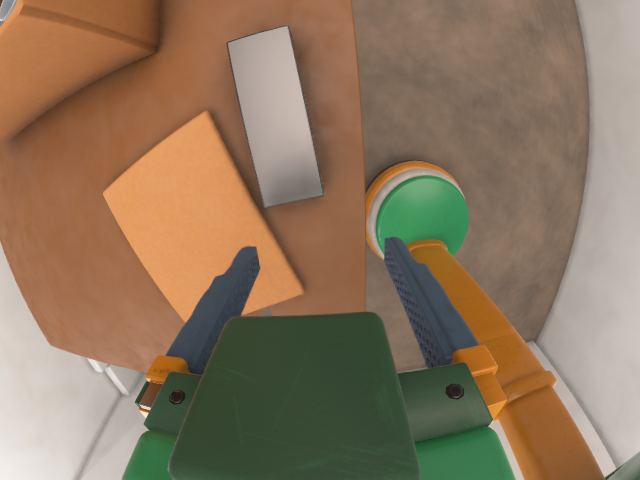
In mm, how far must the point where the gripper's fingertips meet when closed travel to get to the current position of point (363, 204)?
89

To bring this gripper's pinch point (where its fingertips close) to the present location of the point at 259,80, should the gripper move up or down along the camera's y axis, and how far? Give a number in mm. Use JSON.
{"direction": "up", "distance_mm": 126}

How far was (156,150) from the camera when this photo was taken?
8.20 inches

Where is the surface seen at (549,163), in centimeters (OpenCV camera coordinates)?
(112.8, -37.6, 93.2)

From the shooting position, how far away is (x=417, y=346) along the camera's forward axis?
1350mm

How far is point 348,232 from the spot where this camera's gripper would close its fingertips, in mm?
86

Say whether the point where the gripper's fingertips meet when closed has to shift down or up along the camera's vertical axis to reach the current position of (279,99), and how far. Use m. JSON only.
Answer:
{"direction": "up", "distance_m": 0.112}

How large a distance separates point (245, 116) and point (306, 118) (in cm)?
4.6

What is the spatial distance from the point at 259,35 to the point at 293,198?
0.133m

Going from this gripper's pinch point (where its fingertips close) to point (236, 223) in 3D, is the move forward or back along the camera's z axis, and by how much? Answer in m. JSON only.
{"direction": "forward", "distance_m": 0.069}

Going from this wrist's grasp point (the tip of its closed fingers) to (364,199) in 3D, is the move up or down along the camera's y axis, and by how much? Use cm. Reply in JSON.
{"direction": "up", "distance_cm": 4.5}

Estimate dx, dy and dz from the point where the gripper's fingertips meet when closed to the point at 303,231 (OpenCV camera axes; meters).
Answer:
(-0.016, -0.017, 0.080)

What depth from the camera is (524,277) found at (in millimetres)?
1181

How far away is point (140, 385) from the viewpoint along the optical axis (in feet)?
4.341

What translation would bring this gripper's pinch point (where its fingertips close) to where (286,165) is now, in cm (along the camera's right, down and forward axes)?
(-2.6, -6.5, 2.7)

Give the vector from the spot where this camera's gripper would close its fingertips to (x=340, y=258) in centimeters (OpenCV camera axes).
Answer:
(1.9, 0.9, 9.1)

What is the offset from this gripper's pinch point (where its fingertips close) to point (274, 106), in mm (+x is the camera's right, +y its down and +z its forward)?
(-34, -107, 9)

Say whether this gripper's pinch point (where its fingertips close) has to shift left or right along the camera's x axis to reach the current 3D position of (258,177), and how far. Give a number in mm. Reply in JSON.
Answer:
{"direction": "left", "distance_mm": 48}

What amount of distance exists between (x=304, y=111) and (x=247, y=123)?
0.044m

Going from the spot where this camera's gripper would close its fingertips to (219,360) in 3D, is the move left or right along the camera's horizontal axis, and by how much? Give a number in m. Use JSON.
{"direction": "left", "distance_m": 0.017}
